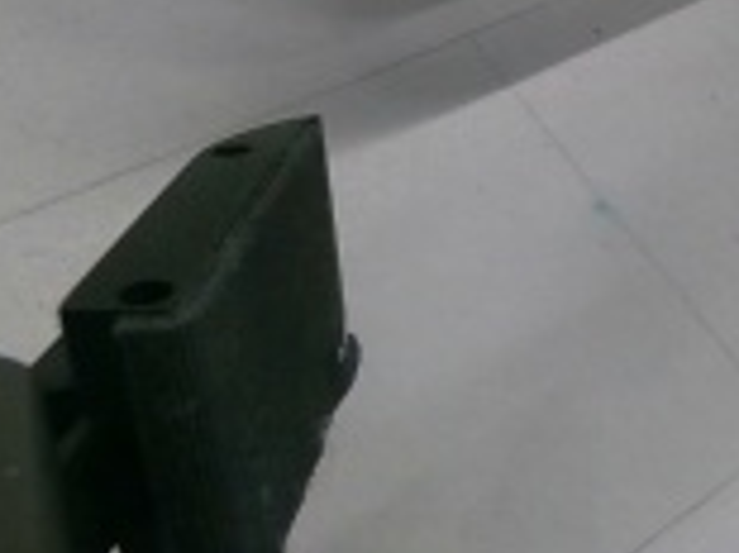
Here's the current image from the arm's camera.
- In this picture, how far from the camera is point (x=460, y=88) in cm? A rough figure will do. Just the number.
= 18
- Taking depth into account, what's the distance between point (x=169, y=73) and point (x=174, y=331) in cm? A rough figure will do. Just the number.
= 11
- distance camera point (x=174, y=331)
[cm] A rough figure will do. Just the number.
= 8
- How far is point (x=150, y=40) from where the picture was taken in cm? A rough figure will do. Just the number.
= 19
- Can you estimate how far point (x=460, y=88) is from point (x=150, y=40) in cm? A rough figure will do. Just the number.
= 5
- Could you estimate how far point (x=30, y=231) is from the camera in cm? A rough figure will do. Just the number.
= 17
